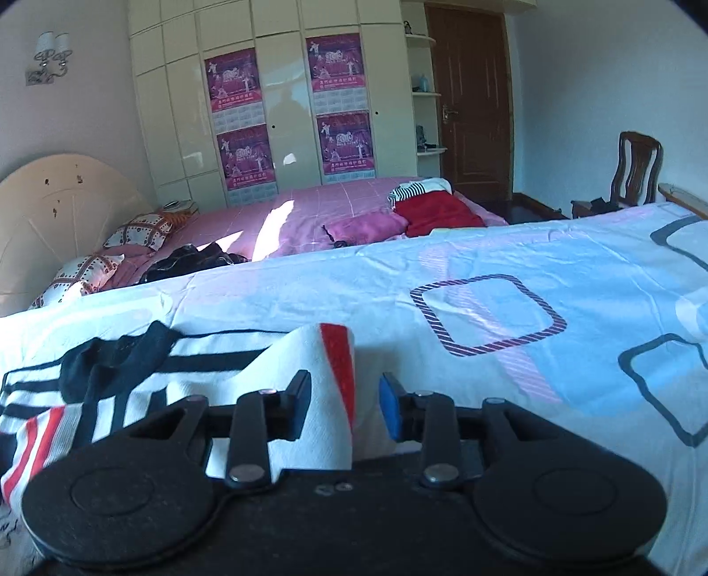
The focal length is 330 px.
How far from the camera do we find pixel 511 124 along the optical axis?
2630 millimetres

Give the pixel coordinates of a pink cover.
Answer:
(309, 208)

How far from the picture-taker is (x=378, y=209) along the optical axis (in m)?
1.342

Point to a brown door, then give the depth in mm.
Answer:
(468, 97), 2491 mm

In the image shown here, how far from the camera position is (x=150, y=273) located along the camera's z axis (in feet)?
2.831

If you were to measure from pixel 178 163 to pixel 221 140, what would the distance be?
0.403 m

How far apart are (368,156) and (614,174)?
6.226ft

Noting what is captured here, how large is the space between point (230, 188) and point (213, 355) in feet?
7.993

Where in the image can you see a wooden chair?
(632, 173)

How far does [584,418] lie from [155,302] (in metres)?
0.427

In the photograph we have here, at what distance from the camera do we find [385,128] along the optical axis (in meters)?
2.236

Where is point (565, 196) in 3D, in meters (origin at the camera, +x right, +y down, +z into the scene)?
(1.883, -0.918, 2.309)

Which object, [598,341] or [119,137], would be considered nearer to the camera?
[598,341]

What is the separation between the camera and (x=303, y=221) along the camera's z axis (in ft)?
4.157

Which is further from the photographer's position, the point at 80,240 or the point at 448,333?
the point at 80,240

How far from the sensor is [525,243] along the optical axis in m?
0.360

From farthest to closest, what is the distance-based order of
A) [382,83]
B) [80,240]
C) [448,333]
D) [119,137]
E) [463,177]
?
[463,177]
[382,83]
[119,137]
[80,240]
[448,333]

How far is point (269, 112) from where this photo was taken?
208.5 cm

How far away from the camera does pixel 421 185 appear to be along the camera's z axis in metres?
1.344

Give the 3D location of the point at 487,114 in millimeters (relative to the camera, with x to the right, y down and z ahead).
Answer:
(1327, -1789, 2579)
